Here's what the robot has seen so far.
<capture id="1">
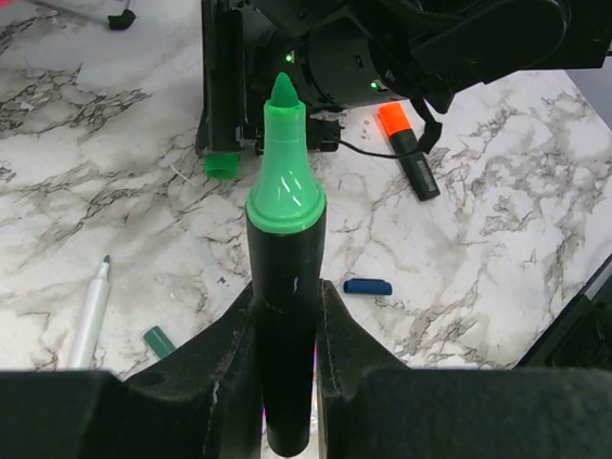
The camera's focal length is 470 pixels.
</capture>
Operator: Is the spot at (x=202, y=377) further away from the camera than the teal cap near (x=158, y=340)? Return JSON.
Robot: {"answer": false}
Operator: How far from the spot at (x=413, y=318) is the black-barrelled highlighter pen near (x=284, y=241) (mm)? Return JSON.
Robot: {"answer_mm": 342}
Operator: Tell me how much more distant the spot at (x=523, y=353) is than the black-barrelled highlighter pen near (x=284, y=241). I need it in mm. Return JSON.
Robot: {"answer_mm": 351}
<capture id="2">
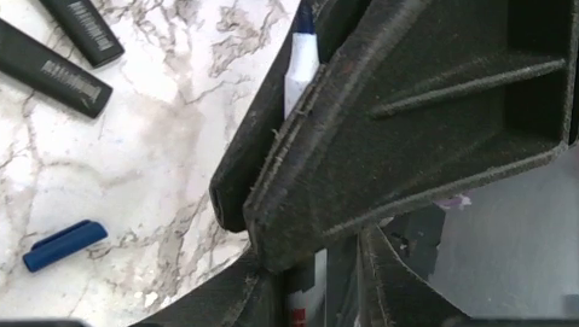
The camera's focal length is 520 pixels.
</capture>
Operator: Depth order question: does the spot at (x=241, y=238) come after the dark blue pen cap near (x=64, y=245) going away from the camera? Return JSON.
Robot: {"answer": true}
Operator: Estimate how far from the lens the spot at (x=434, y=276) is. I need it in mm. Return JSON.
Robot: {"answer_mm": 451}
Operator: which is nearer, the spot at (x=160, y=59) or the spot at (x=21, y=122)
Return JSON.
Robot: {"answer": "spot at (x=21, y=122)"}
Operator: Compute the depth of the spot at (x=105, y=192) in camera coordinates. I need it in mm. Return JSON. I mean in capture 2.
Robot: {"answer_mm": 326}
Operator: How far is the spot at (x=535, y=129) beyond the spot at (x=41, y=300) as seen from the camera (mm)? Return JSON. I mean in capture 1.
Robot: {"answer_mm": 270}
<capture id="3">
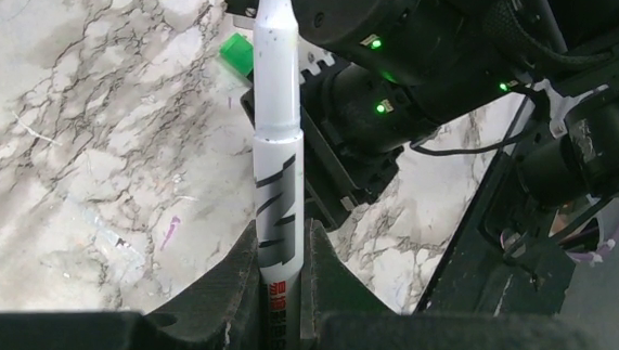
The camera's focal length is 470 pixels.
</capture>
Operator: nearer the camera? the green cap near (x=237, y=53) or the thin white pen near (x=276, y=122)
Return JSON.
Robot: {"answer": "thin white pen"}
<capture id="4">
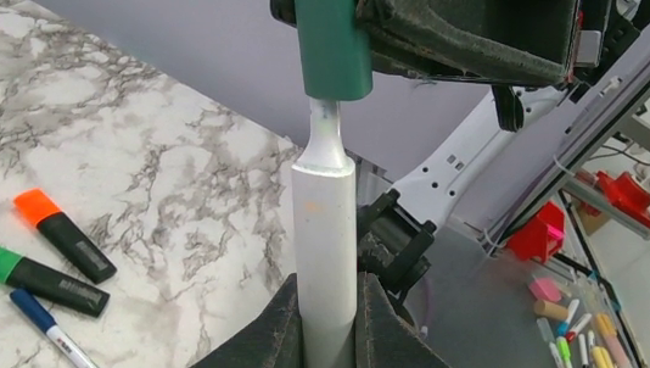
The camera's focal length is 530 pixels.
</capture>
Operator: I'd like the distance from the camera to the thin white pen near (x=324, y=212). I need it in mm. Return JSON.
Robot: {"answer_mm": 102}
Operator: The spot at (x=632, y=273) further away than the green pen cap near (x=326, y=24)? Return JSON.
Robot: {"answer": true}
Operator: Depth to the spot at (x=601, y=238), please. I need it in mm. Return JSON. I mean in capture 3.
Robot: {"answer_mm": 515}
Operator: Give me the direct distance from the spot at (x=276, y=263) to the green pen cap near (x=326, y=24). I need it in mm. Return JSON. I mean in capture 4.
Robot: {"answer_mm": 521}
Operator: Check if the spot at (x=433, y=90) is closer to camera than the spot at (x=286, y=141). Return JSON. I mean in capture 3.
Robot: {"answer": false}
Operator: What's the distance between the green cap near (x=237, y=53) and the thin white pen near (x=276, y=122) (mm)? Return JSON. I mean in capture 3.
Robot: {"answer_mm": 332}
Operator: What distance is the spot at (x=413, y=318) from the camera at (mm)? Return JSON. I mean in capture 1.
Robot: {"answer_mm": 411}
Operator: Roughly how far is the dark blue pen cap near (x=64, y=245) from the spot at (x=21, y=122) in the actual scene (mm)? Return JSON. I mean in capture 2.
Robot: {"answer_mm": 76}
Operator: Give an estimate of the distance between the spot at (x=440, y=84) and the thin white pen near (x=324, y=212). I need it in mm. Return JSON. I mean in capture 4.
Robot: {"answer_mm": 701}
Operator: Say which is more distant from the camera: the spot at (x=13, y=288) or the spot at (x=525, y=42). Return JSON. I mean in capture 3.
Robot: {"answer": "spot at (x=13, y=288)"}
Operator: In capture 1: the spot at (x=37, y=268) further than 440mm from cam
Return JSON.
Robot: {"answer": false}
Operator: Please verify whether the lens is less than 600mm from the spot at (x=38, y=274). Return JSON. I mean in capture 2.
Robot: {"answer": true}
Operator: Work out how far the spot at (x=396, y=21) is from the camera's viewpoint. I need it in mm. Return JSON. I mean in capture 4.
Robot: {"answer_mm": 87}
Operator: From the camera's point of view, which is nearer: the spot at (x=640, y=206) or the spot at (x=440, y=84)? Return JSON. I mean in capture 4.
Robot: {"answer": "spot at (x=440, y=84)"}
